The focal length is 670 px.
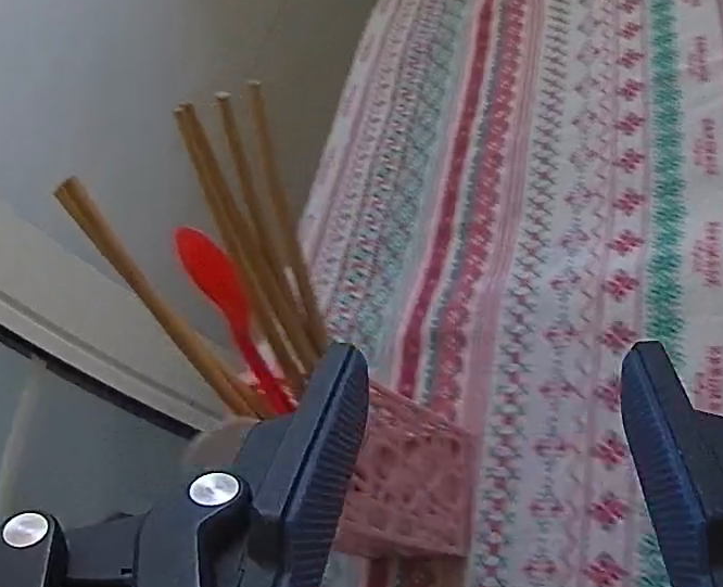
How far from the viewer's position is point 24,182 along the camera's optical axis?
1.928 feet

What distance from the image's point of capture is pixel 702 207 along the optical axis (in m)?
0.314

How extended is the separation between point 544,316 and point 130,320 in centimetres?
33.6

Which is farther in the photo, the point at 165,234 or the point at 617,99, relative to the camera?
the point at 165,234

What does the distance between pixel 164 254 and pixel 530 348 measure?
1.581 ft

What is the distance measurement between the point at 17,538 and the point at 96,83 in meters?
0.685

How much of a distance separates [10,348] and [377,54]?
41.7cm

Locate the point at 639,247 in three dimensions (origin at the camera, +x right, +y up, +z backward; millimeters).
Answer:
(146, 22, -329)

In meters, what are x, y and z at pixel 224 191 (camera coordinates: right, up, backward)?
(-0.049, 0.034, -0.230)

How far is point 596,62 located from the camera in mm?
413

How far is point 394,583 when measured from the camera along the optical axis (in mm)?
334

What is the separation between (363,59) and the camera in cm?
61.4

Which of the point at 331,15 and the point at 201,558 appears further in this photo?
the point at 331,15

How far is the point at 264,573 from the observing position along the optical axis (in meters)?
0.081

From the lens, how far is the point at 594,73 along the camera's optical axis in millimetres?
410

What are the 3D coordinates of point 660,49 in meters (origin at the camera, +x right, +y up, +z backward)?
(0.191, 0.157, -0.379)

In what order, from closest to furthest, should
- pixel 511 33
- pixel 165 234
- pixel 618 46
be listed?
pixel 618 46 < pixel 511 33 < pixel 165 234

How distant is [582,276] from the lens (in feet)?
1.121

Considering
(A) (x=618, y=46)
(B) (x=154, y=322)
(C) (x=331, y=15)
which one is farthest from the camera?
(C) (x=331, y=15)

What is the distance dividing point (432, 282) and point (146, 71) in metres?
0.491

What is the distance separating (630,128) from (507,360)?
0.526 ft

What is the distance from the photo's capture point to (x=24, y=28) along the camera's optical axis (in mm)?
597

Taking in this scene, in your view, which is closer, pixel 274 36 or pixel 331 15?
pixel 274 36
